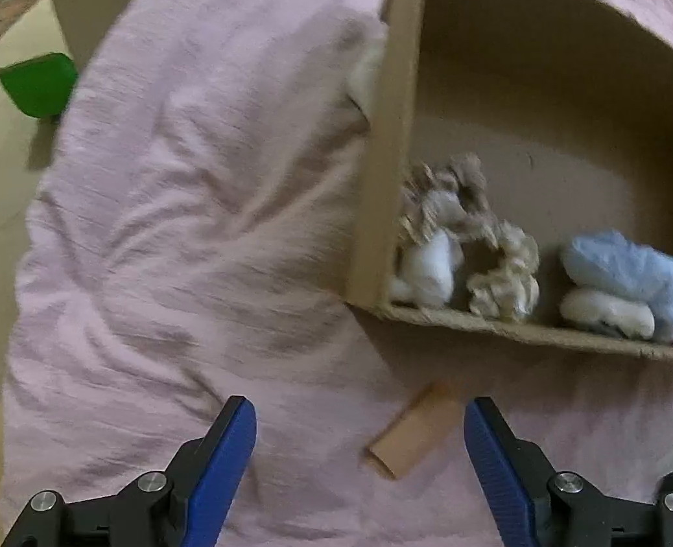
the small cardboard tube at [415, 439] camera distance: 0.183 metres.
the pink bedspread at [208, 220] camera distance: 0.232 metres.
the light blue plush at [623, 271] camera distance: 0.191 metres.
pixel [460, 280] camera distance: 0.226 metres.
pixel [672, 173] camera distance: 0.253 metres.
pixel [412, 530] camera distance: 0.166 metres.
